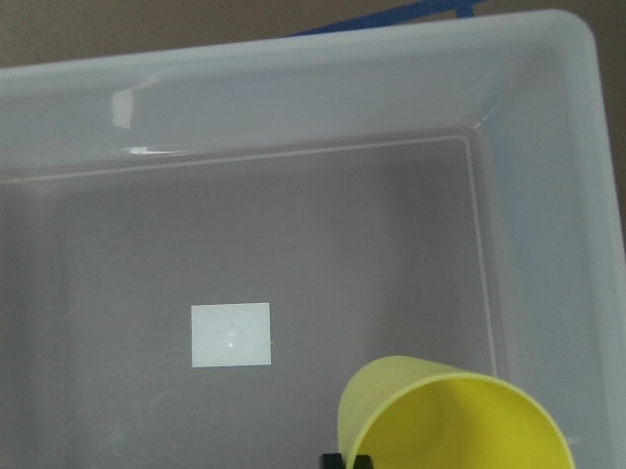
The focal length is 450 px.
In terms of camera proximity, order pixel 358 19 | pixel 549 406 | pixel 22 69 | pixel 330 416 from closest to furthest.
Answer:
pixel 22 69 → pixel 549 406 → pixel 330 416 → pixel 358 19

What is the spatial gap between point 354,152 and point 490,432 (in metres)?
0.159

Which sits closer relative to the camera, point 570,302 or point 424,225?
point 570,302

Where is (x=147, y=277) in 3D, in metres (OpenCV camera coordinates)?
(-0.096, 0.024, 0.263)

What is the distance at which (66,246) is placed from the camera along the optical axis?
267mm

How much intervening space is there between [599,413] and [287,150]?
0.640ft

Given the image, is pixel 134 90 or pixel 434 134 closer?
pixel 134 90

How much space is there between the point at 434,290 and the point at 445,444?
0.079 meters

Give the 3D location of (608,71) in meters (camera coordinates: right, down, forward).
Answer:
(0.172, -0.096, 0.263)

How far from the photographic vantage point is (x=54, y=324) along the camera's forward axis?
26.3cm

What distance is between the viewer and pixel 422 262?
257mm

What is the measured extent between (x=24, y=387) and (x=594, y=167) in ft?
1.003

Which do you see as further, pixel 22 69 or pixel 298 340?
pixel 298 340

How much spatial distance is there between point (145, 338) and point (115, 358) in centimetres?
2.0

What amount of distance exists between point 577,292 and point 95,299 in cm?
24.6

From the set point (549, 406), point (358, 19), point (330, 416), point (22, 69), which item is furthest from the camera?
point (358, 19)

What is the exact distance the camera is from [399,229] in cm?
25.9

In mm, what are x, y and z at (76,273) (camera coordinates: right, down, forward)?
(-138, 21, 265)

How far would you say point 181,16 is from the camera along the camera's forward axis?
0.277 meters

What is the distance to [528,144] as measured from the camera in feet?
0.693

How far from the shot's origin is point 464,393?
21.6cm

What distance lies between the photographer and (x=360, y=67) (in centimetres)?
18.6

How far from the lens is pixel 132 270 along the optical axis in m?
0.264
